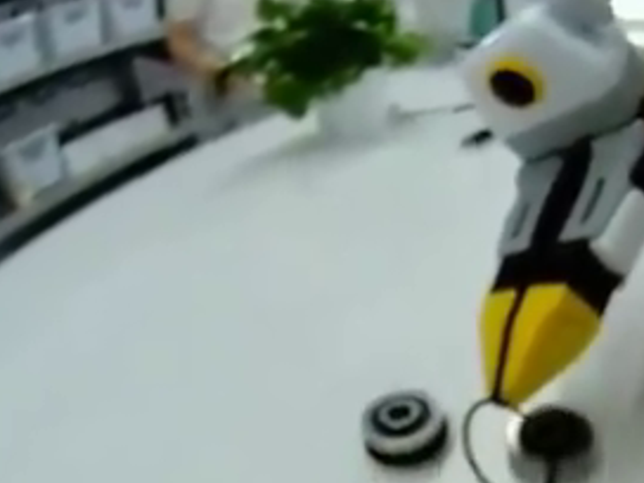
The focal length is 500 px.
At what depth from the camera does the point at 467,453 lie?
0.714ft

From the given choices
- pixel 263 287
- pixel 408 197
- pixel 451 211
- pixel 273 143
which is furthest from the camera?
pixel 273 143

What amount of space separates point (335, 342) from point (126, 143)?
251.4cm

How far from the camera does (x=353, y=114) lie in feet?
2.997

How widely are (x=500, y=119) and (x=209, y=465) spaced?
239 millimetres

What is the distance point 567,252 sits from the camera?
17.8 cm

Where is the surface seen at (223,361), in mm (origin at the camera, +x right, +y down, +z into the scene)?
(-74, 84, 356)

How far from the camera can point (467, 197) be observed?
52.7 cm

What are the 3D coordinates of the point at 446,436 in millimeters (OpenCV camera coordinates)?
(60, 97, 230)

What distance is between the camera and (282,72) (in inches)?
34.18

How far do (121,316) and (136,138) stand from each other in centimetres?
233.6

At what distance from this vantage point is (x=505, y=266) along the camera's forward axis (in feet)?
0.709

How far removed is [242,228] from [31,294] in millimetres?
348

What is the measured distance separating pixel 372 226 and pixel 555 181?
303 millimetres

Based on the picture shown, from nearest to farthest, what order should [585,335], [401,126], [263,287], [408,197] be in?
[585,335], [263,287], [408,197], [401,126]

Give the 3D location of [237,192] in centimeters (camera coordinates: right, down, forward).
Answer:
(-13.5, -7.8, 79.5)

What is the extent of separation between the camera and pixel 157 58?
286.1cm

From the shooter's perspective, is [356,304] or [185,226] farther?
[185,226]

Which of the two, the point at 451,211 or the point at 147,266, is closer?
the point at 451,211

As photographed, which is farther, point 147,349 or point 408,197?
point 408,197

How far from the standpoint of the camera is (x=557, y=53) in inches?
7.23

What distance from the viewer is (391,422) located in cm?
22.7

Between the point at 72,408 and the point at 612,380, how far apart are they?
0.388 meters
